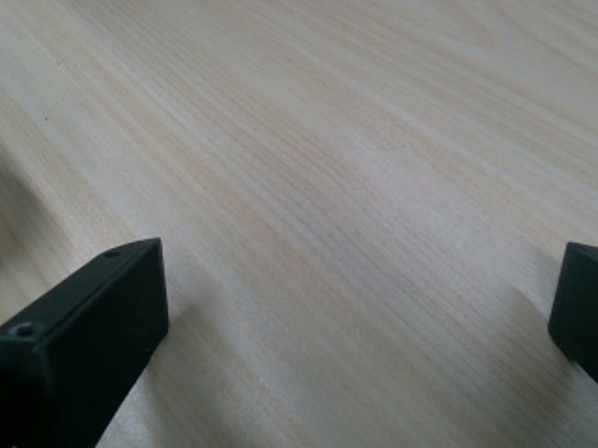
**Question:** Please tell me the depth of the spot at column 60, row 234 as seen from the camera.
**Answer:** 112 millimetres.

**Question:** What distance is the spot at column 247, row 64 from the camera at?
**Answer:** 139 millimetres.

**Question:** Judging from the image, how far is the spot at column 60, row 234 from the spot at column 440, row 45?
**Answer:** 135 millimetres.

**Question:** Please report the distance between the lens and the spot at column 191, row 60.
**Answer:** 141 millimetres.

